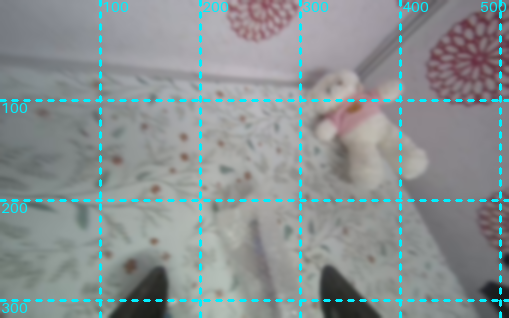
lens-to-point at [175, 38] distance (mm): 420
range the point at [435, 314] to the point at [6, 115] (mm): 849
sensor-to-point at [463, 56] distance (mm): 559
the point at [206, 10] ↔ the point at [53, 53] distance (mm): 267
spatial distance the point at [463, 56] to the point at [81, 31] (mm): 837
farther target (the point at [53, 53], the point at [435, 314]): point at [435, 314]
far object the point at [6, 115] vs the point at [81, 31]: point at [81, 31]
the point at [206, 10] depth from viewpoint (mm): 397
